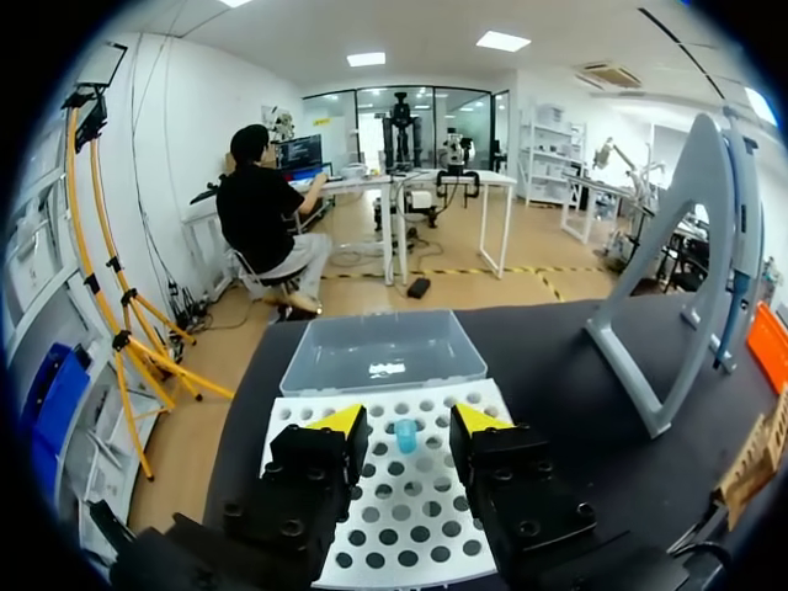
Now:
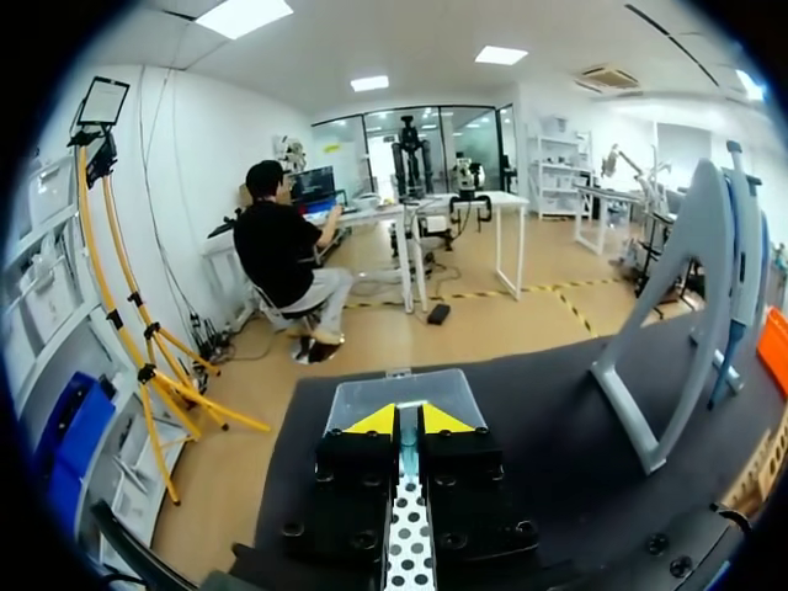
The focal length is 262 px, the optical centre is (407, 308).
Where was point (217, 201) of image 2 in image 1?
[202, 167]
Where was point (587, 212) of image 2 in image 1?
[575, 202]
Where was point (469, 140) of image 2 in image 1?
[462, 123]
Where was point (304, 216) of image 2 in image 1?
[289, 182]
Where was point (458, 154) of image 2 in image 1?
[450, 130]
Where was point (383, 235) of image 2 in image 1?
[367, 209]
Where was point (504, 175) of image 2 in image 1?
[493, 159]
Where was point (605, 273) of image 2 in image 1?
[589, 262]
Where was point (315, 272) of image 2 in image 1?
[296, 238]
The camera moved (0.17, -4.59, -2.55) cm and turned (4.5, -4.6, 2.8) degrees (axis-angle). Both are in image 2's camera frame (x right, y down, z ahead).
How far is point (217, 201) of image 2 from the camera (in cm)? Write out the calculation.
Match in image 1: (202, 167)
Lens distortion: too large to triangulate
Depth by eye ≈ 190.4 cm
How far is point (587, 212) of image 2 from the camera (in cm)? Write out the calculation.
Match in image 1: (575, 202)
Lens distortion: too large to triangulate
Depth by eye ≈ 370.7 cm
